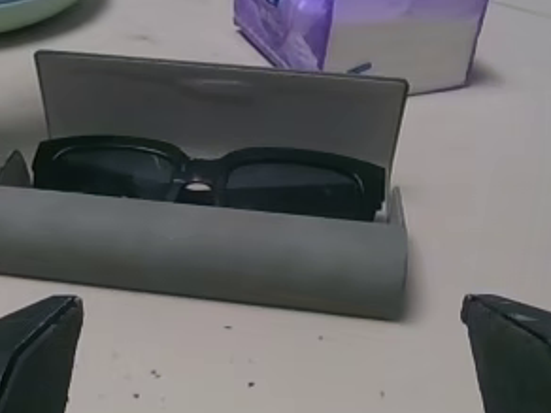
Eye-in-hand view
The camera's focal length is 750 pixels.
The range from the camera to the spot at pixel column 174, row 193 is 28 cm.
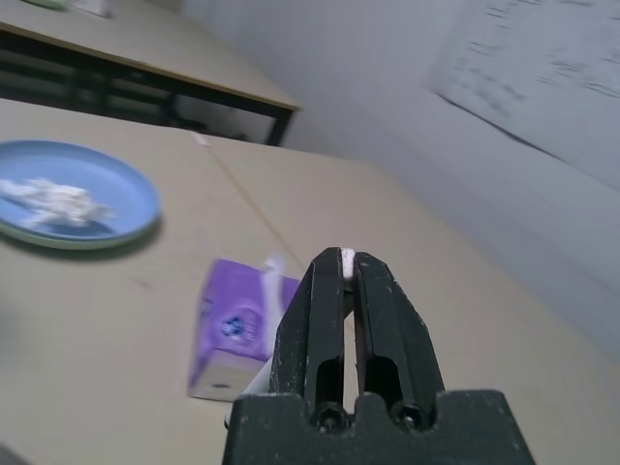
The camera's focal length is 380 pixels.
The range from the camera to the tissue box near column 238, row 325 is 33 cm.
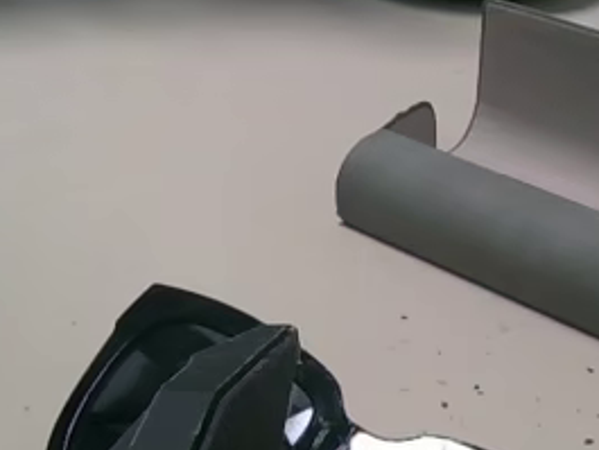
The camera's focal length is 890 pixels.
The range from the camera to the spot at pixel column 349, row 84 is 37 cm.
